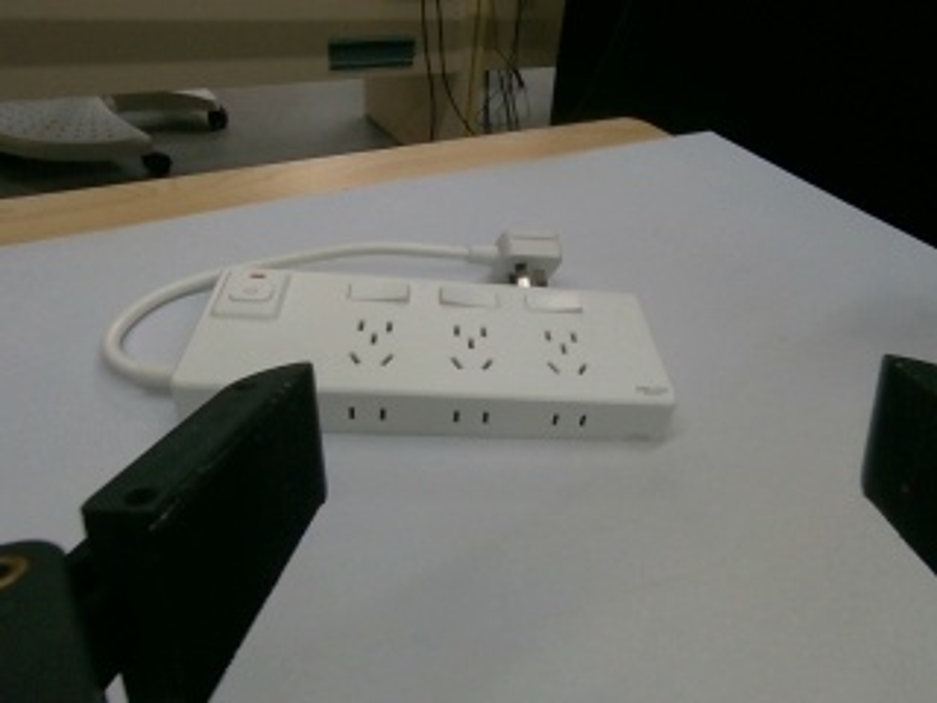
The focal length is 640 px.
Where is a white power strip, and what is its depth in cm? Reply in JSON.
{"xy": [443, 358], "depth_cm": 28.3}
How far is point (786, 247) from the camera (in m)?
0.481
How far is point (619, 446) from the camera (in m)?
0.291
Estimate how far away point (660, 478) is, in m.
0.280
